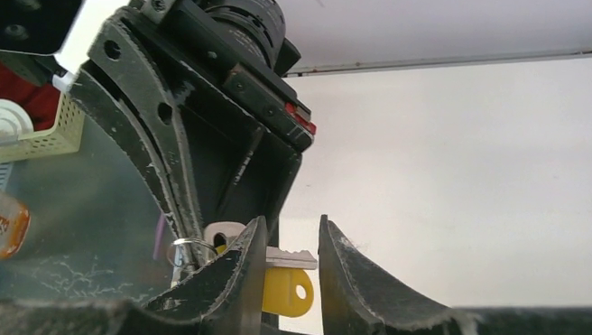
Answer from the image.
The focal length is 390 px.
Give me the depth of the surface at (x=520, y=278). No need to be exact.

56 cm

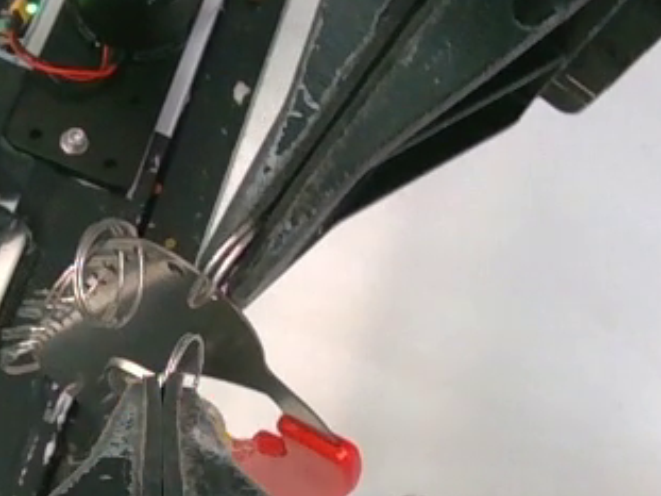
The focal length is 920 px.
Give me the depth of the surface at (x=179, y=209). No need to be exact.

49 cm

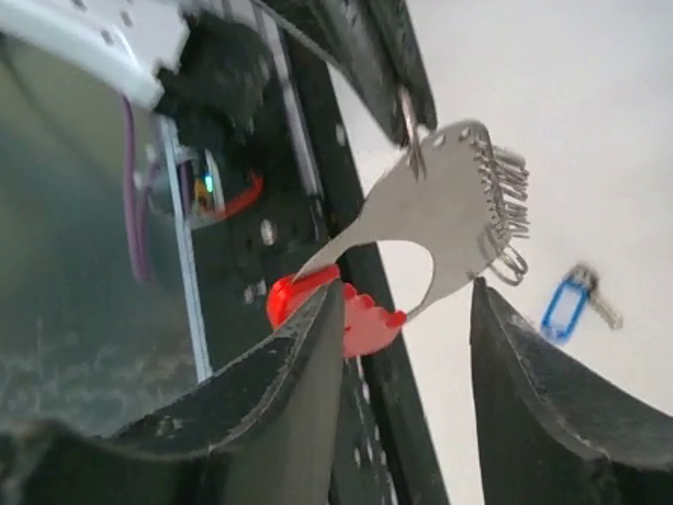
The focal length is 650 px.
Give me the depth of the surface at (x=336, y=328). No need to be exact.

11 cm

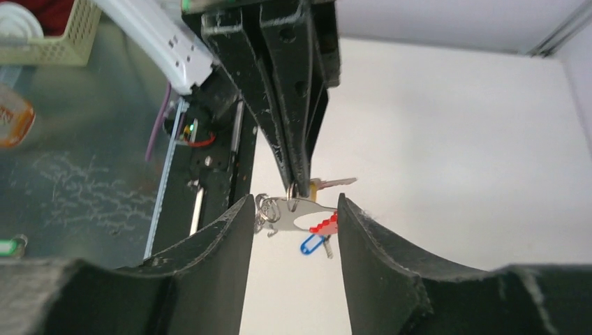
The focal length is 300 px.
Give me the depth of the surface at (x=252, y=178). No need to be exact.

57 cm

